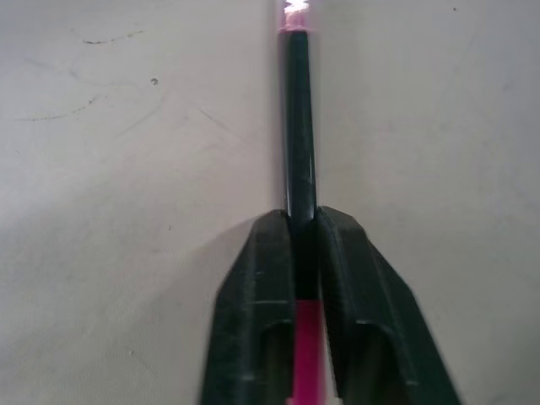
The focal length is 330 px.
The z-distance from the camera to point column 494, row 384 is 0.08 metres.
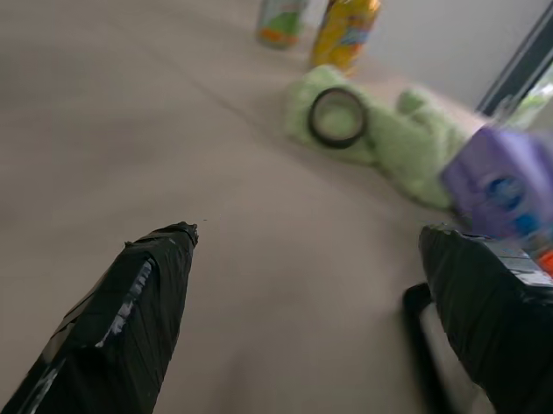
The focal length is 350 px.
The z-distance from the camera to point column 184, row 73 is 0.33 metres.
